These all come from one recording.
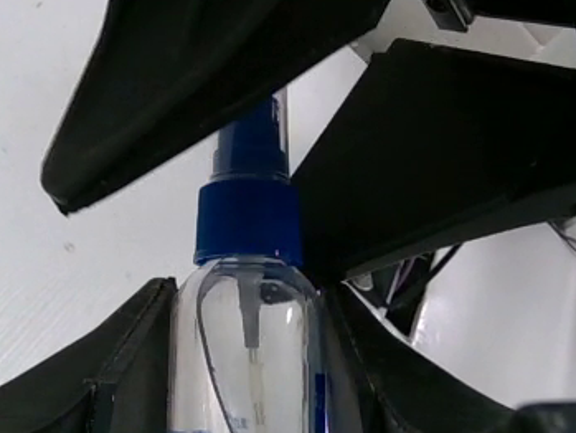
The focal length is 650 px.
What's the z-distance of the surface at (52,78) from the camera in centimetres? 49.8 cm
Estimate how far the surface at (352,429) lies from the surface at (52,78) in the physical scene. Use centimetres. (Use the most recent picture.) 47.3 cm
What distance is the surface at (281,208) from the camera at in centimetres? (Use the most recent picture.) 13.4 cm
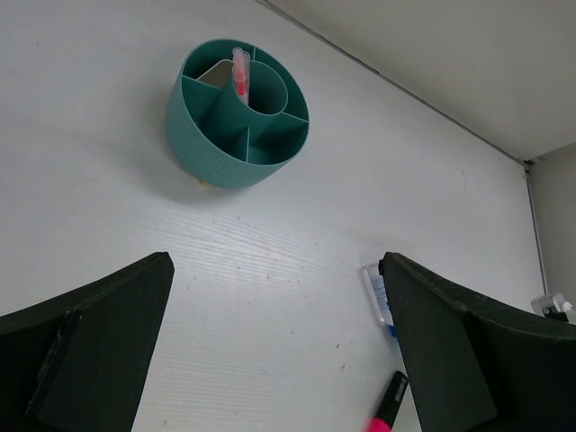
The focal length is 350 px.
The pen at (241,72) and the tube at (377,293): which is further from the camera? The tube
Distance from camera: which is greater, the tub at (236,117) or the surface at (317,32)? The surface at (317,32)
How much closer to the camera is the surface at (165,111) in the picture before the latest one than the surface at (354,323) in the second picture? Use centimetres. 38.6 cm
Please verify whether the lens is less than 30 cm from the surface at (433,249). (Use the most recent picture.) No
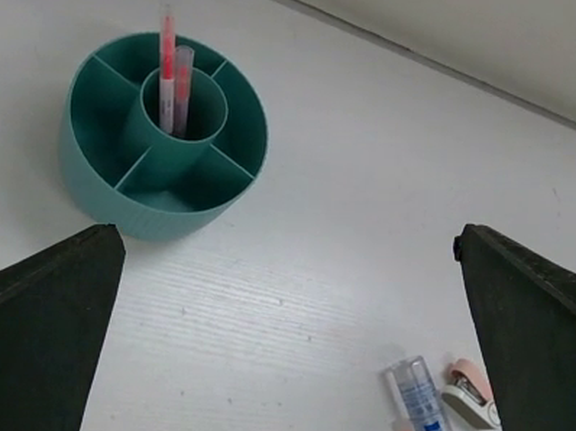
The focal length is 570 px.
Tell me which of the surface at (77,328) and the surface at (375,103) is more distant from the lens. The surface at (375,103)
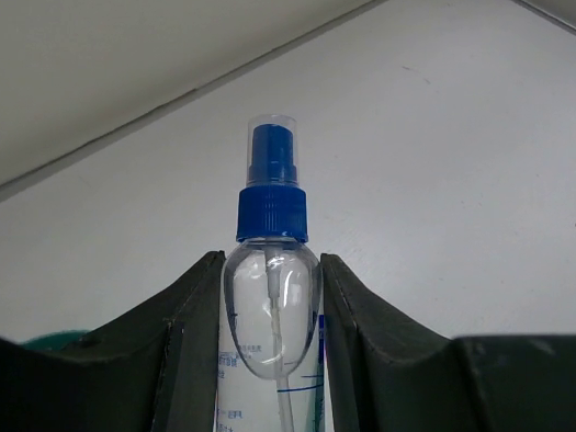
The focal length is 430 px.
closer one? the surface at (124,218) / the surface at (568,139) The surface at (124,218)
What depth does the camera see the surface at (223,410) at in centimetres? 12.1 cm
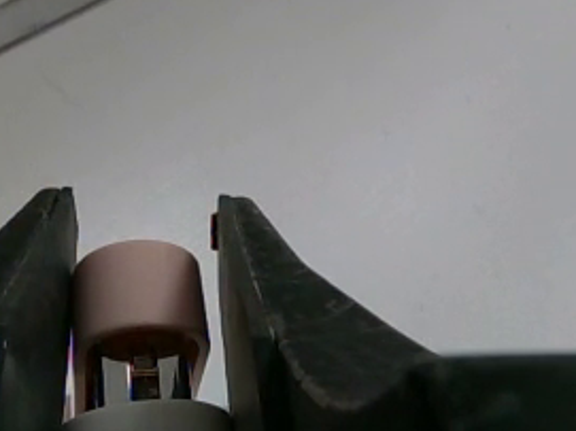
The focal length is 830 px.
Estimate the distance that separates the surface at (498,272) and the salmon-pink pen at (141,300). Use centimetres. 36.6 cm
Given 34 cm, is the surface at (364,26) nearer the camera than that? No
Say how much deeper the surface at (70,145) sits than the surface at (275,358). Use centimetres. 28.8 cm
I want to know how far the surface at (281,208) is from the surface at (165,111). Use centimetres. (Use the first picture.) 4.6 cm
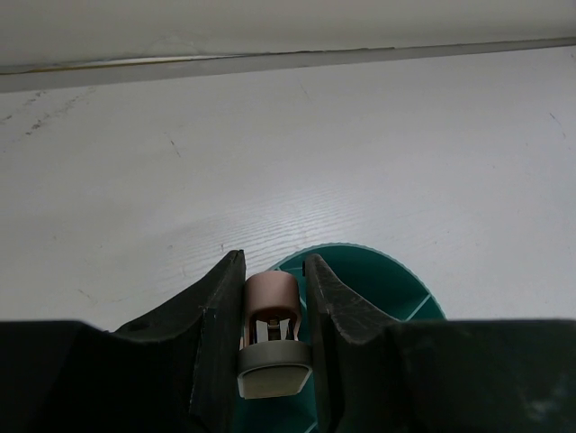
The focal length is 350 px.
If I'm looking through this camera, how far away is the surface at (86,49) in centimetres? 29.1 cm
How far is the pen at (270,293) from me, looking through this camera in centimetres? 11.9 cm
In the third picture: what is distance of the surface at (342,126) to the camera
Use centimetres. 60.6 cm
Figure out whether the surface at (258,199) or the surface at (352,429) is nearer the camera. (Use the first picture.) The surface at (352,429)
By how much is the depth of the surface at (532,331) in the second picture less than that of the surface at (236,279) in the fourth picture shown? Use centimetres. 6.0 cm
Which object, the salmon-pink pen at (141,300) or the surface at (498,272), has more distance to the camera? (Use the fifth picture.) The surface at (498,272)
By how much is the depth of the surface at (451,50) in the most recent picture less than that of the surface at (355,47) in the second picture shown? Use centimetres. 16.4 cm
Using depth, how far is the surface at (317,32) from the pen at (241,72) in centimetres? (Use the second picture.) 37.5 cm
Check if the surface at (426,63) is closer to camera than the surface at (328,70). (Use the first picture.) Yes
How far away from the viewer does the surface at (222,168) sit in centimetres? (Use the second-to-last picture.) 40.3 cm
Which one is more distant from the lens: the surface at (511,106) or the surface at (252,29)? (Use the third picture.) The surface at (511,106)
